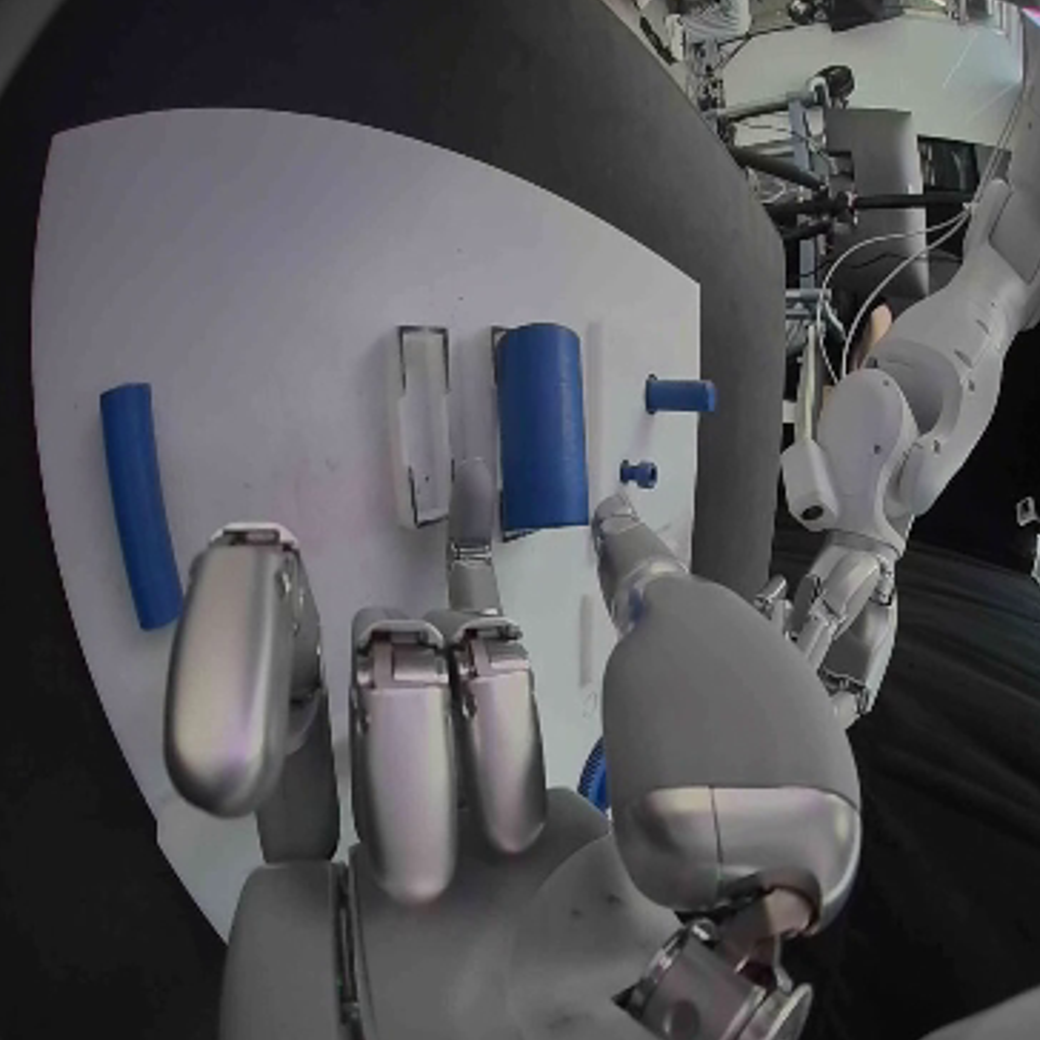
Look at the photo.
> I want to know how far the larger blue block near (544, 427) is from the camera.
126 mm
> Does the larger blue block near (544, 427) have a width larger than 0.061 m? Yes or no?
No
